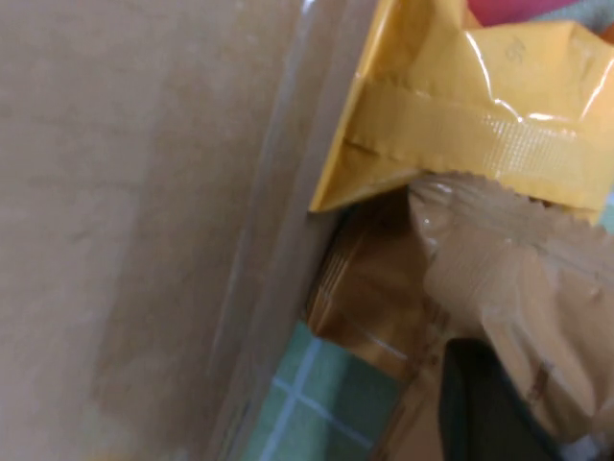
(1) Range to the yellow packet at column 489, row 107? Use metres.
Solution: 0.113
(2) Would you say the point at column 370, row 416 sits under 0.1 meters away from the camera?
Solution: no
(3) How far is the point at column 588, row 97 from me, looking through this camera? Use metres.
Solution: 0.118
(4) Please report the distance between the lens and the point at column 460, row 123. Use metres.
Solution: 0.114
